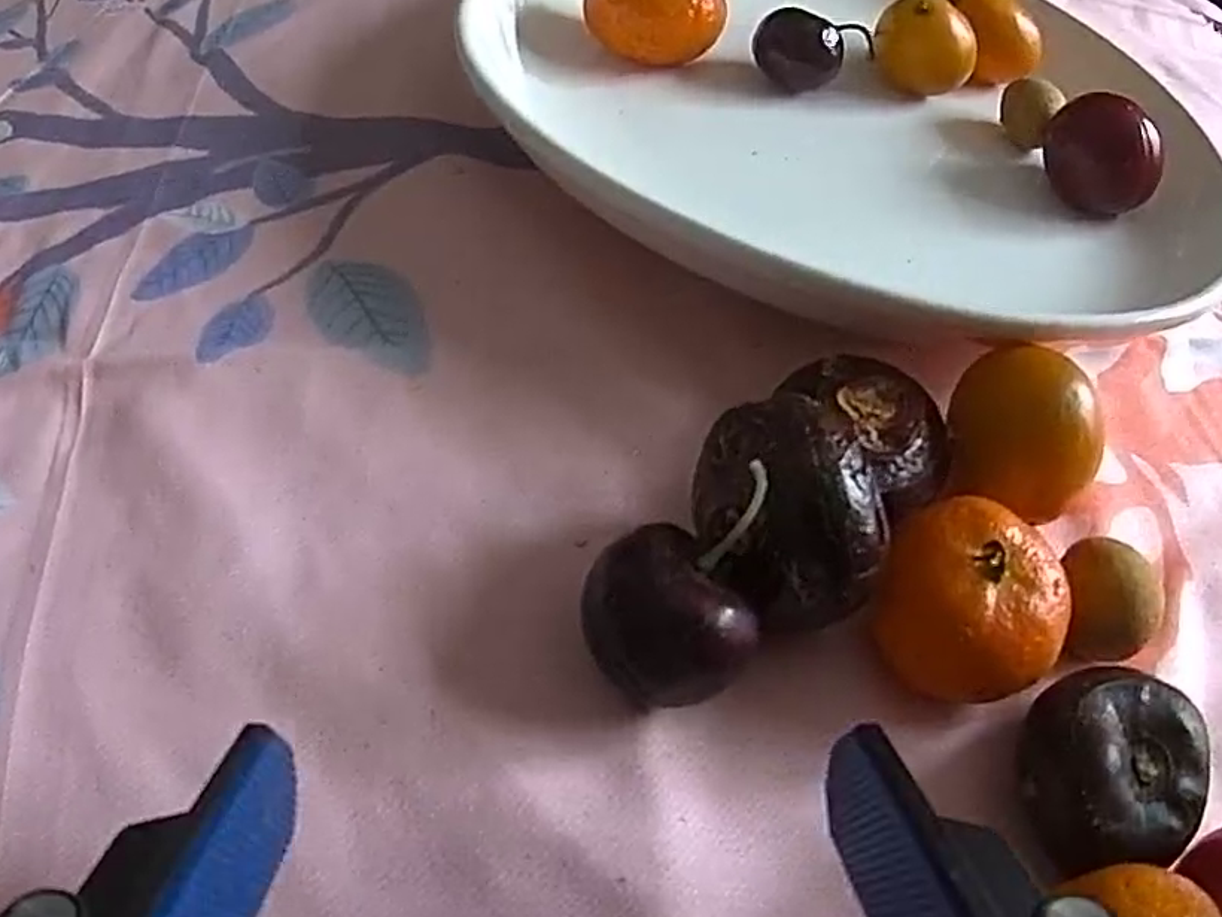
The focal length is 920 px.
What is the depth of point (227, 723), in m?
0.151
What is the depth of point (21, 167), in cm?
25.2
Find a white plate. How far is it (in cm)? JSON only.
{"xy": [851, 206], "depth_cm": 23.8}
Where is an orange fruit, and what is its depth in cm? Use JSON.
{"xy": [975, 595], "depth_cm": 14.4}
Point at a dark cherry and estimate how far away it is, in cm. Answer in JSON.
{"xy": [669, 629], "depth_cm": 14.3}
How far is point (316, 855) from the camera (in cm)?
13.9
